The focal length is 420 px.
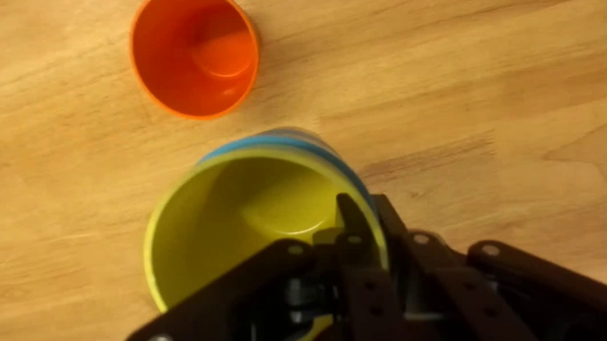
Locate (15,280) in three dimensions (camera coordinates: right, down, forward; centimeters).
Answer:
(-30.0, 11.5, 42.2)

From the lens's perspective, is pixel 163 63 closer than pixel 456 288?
No

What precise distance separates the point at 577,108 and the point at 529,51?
0.200 feet

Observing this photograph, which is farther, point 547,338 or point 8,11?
point 8,11

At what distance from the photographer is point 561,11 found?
30.6 cm

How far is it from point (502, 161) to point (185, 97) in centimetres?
25.4

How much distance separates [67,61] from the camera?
0.336 m

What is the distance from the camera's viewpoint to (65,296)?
425mm

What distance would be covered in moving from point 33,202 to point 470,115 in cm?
39.8

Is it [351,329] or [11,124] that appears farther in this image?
[11,124]

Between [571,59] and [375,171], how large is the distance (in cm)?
16.4

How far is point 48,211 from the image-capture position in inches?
15.34

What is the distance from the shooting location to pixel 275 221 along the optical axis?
0.229 meters

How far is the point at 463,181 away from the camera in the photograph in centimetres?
35.6

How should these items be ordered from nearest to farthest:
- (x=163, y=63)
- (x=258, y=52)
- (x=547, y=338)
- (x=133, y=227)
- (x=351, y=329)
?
(x=351, y=329), (x=547, y=338), (x=258, y=52), (x=163, y=63), (x=133, y=227)

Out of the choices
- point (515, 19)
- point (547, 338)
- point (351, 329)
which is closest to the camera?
point (351, 329)

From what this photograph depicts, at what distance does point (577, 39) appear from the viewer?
0.312 m

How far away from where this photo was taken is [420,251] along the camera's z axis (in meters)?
0.123

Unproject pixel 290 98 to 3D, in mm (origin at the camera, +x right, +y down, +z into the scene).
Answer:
(-11, -58, 338)

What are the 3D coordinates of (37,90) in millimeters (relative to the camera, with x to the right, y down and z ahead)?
(-226, -68, 346)

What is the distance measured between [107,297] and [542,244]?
41.9 cm

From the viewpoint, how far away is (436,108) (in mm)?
335

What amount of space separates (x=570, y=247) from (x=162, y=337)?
38.8 centimetres
